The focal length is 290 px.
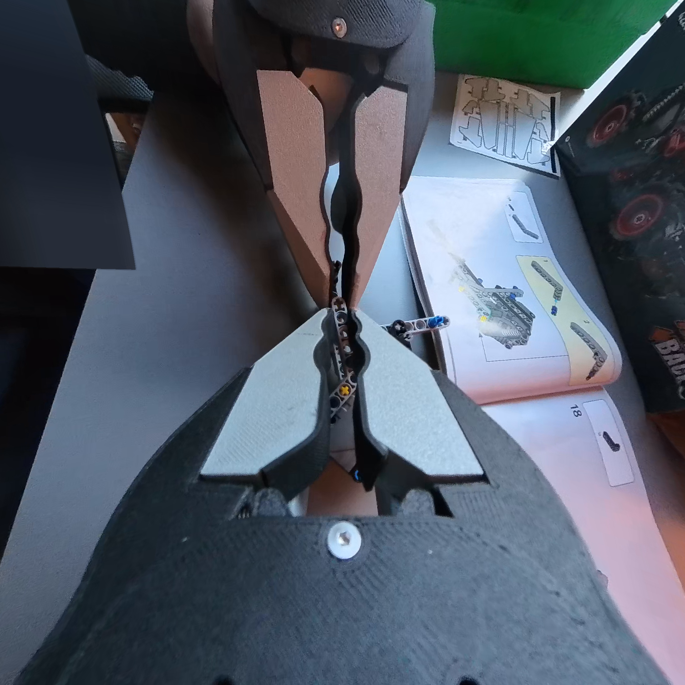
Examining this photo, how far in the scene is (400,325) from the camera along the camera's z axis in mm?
164

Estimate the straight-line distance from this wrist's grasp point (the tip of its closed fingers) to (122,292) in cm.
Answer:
14.0

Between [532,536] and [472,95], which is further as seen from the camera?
[472,95]

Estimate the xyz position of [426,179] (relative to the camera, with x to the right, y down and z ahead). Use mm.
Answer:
(71, -138, 244)

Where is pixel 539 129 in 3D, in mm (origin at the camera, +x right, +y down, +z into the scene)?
(197, -212, 287)

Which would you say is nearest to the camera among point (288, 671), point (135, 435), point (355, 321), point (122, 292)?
point (288, 671)

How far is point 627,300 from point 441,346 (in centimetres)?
16.6

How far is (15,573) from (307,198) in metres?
0.22

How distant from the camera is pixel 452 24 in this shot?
0.25 metres

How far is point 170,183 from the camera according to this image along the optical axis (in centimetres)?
20.7

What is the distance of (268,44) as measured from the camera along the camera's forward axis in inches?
4.23

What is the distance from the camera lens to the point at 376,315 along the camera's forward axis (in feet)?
0.66

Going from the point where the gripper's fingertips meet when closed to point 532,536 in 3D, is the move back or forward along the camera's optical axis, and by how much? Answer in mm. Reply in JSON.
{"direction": "back", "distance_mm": 99}

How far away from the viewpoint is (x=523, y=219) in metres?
0.25

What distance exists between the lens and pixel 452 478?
0.06 meters

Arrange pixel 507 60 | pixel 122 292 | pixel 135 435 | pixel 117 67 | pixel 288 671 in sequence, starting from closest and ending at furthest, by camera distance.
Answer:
pixel 288 671, pixel 135 435, pixel 122 292, pixel 117 67, pixel 507 60

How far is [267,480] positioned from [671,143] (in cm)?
31.8

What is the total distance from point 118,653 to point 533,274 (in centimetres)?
27.6

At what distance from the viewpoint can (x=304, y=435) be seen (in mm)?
73

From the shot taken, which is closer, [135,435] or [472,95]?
[135,435]

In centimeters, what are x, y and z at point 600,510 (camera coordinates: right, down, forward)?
(16.2, 10.6, 18.1)

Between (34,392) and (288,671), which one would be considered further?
(34,392)

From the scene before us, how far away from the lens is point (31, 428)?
18.3cm

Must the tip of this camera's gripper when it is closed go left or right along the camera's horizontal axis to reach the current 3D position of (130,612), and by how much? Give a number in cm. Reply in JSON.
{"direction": "left", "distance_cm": 3.0}

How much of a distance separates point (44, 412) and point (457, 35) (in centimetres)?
44.8

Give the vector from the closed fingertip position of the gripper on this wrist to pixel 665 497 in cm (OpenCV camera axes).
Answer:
(21.6, 11.8, 3.9)

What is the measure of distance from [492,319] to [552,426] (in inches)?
3.17
